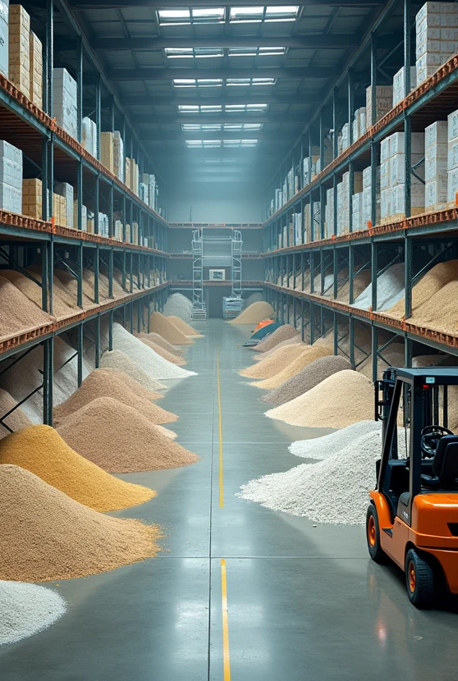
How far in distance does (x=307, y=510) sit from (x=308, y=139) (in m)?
23.2

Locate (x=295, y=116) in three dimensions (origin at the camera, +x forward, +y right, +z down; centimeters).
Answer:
(2992, 245, -830)

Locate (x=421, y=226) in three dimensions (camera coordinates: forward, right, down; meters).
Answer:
(13.10, 3.12, -1.84)

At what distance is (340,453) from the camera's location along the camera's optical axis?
11033 mm

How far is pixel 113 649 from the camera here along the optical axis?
6303mm

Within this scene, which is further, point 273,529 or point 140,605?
point 273,529

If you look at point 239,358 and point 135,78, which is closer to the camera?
point 135,78

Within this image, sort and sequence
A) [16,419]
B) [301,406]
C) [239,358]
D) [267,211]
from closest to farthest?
[16,419] < [301,406] < [239,358] < [267,211]

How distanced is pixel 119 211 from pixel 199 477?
20341 mm

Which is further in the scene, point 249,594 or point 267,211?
point 267,211

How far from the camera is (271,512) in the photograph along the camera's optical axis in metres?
10.1

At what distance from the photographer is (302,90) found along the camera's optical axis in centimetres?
2645

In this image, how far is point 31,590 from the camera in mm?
7343

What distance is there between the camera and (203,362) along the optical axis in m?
27.3

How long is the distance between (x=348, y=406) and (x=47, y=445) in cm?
721

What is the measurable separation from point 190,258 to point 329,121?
942 inches

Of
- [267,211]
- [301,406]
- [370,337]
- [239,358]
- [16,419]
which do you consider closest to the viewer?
[16,419]

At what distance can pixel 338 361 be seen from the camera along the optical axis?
19182mm

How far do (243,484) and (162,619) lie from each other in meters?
4.60

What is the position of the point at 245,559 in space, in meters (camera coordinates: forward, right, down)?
(8.44, 0.17, 2.26)

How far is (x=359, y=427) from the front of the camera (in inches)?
502

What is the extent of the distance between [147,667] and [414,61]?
16.7 m

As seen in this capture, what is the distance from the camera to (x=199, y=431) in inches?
607
